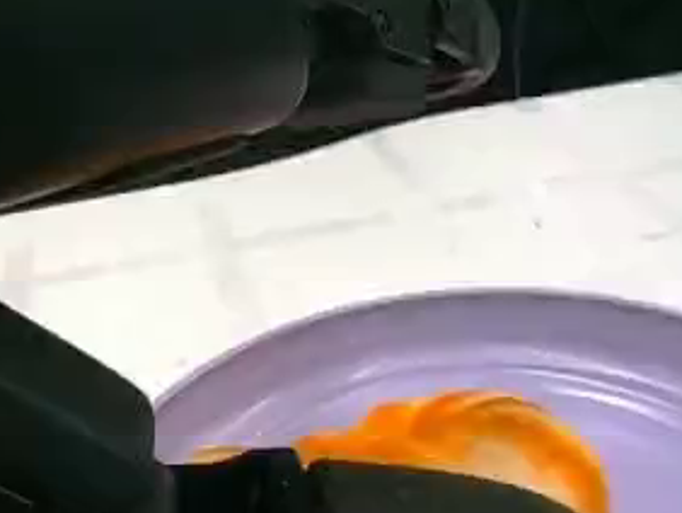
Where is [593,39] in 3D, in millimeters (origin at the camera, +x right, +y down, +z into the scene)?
(203, -174, 794)

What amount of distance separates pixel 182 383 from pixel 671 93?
390 mm

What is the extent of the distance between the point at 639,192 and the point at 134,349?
0.236m

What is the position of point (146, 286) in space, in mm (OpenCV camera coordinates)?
(-80, 13, 394)

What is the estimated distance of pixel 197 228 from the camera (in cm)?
44.1

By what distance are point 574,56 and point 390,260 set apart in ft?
1.519

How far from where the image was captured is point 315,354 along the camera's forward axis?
293mm

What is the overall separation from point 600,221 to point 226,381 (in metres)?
0.203

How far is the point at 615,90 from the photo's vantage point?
0.570 m

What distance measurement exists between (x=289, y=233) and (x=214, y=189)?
0.235 ft

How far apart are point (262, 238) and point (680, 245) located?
176 millimetres

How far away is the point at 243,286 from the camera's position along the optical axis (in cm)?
38.7

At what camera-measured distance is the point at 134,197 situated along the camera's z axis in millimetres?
488

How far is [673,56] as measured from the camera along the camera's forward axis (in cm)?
81.2

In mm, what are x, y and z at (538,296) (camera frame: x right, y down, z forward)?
(61, 13, 296)

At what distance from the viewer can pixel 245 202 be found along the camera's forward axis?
46.6 centimetres

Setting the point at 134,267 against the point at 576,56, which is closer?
the point at 134,267

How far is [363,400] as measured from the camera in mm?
286

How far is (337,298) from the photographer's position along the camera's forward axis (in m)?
0.372
